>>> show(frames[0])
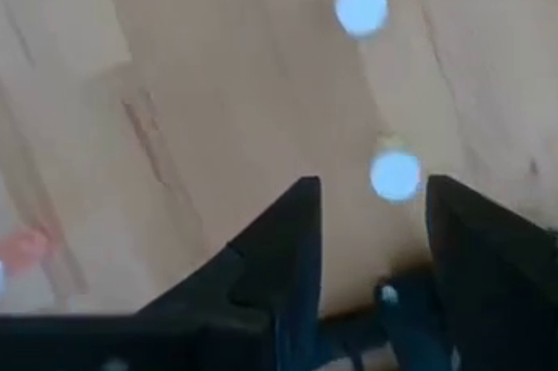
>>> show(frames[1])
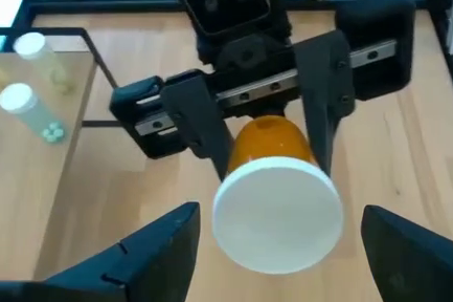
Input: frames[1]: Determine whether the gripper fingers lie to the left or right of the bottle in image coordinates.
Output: Right.
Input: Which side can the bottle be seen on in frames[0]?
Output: Right.
